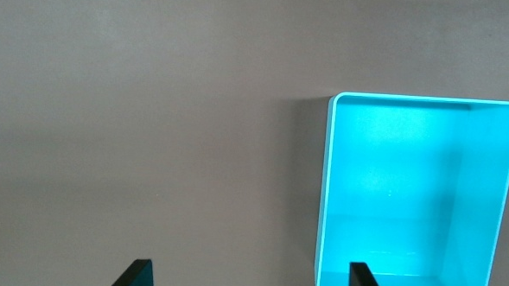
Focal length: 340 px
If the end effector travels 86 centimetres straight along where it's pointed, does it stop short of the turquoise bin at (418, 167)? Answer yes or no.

No.

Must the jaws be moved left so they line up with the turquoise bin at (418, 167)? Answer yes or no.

No.

